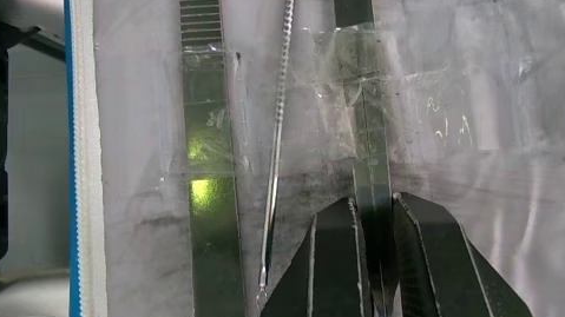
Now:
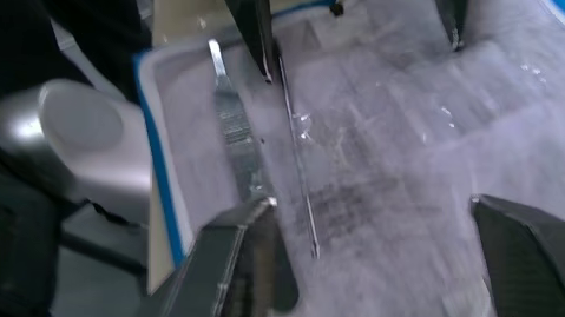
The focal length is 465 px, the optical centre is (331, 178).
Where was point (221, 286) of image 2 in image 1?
on the gripper
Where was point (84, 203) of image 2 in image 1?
[33, 30]
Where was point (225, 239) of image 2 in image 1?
on the gripper
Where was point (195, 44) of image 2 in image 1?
out of view
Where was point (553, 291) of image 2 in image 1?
on the gripper
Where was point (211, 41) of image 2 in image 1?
out of view
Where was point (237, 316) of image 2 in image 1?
on the gripper
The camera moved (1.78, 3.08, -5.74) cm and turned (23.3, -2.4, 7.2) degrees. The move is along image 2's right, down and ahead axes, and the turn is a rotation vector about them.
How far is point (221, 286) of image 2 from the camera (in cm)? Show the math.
Same point in image 1: it moves with the camera, so can't triangulate
Depth ~ 6.2 cm
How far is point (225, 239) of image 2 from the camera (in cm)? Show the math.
Same point in image 1: it moves with the camera, so can't triangulate
Depth ~ 7.2 cm
